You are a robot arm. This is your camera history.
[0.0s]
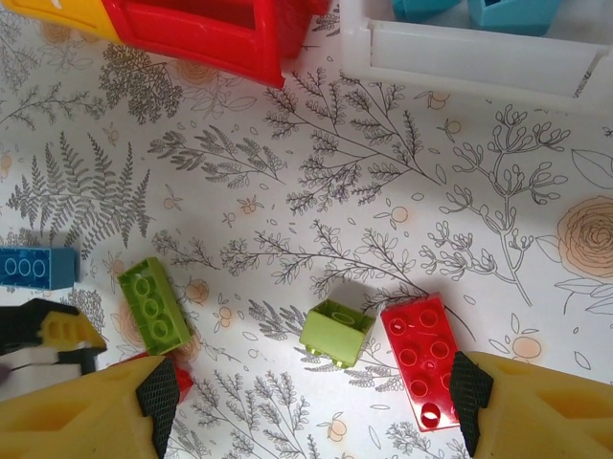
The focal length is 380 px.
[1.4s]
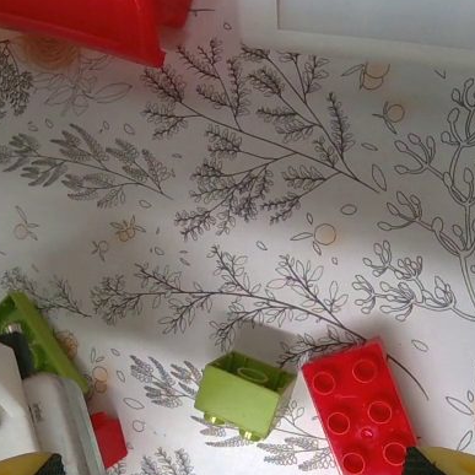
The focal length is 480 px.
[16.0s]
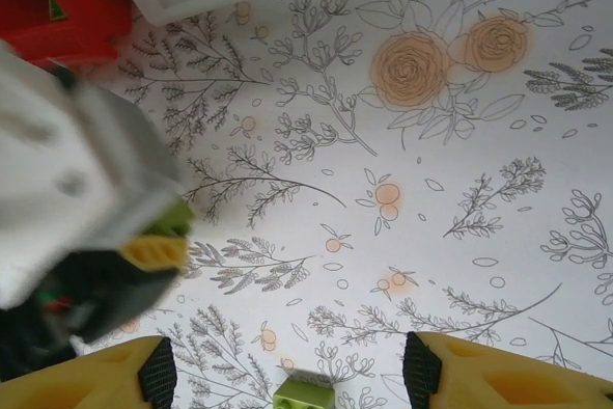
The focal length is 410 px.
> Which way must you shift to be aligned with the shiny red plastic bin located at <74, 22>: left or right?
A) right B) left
B) left
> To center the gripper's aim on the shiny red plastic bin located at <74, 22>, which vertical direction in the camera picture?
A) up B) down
A) up
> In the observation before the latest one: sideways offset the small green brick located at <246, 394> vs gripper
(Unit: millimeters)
right: 6mm
